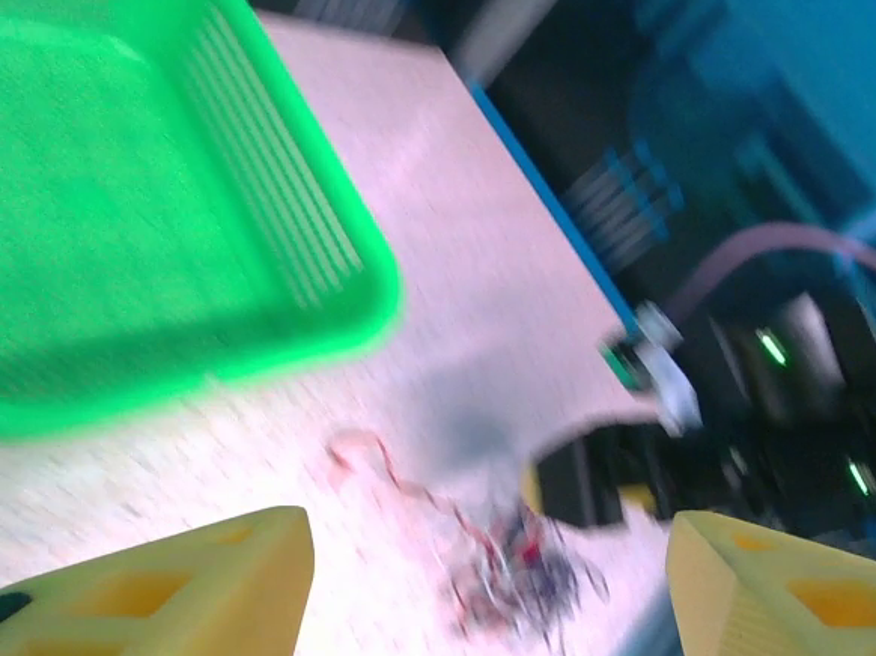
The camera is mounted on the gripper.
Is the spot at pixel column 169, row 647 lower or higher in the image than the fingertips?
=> lower
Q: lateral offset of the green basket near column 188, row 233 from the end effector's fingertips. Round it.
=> 9 inches left
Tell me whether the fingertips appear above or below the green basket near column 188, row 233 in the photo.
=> below
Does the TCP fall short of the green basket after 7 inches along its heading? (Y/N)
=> Y
